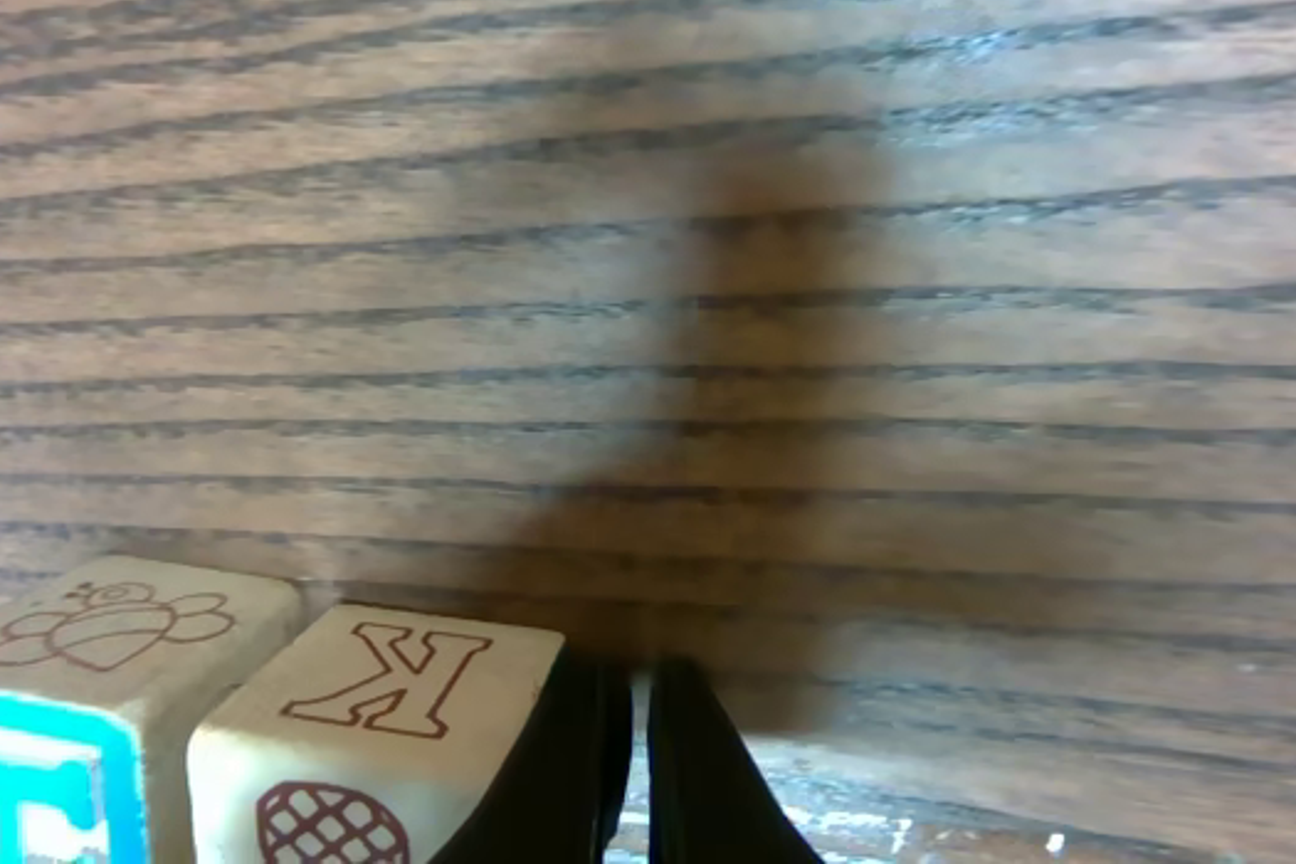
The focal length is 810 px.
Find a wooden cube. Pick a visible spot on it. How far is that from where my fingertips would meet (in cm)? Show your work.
Where the fingertips would meet: pixel (603, 705), depth ≈ 9.5 cm
Wooden cube: pixel (349, 754), depth ≈ 7.4 cm
Ahead = object depth - fingertip depth = 7.4 - 9.5 = -2.1 cm
Right of the fingertips ≈ -2.3 cm
Down from the fingertips ≈ -0.3 cm
Total distance = √(ahead² + right² + down²) = √((-2.1)² + (-2.3)² + (-0.3)²) = 3.1 cm
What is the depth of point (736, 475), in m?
0.091
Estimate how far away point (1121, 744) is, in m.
0.090
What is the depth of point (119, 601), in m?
0.094
